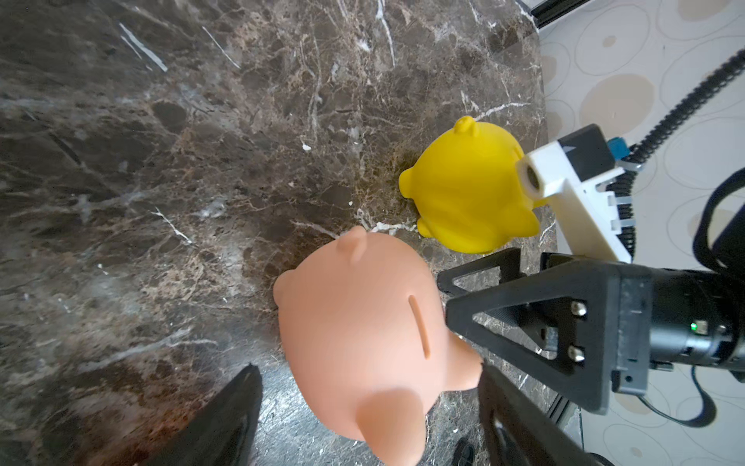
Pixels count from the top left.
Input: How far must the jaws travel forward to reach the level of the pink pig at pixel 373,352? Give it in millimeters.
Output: Looks like 24 mm.
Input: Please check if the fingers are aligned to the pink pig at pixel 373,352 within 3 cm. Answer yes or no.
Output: Yes.
